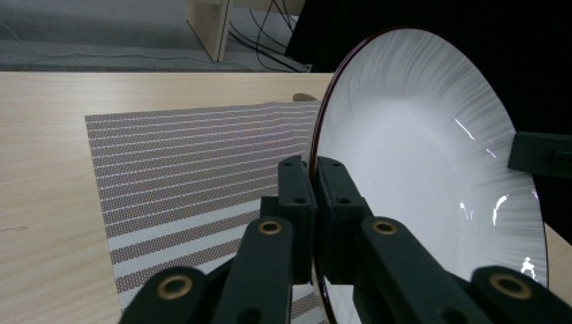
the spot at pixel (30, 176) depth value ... 24 centimeters.
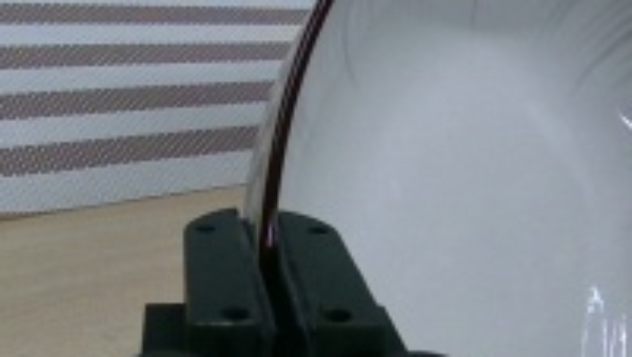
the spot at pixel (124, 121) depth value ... 23 centimeters.
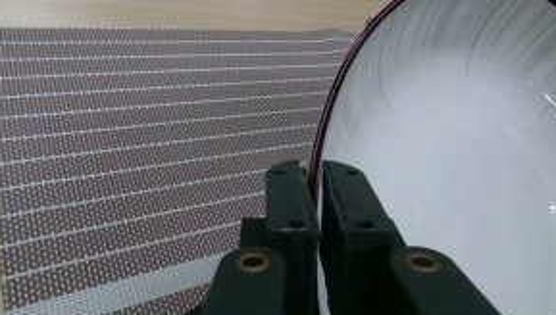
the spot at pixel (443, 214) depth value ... 17 centimeters.
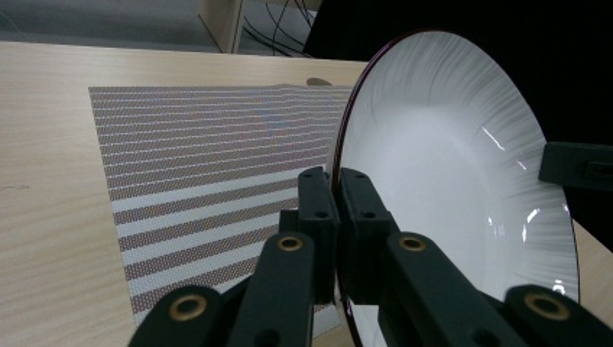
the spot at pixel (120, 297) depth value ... 20 centimeters.
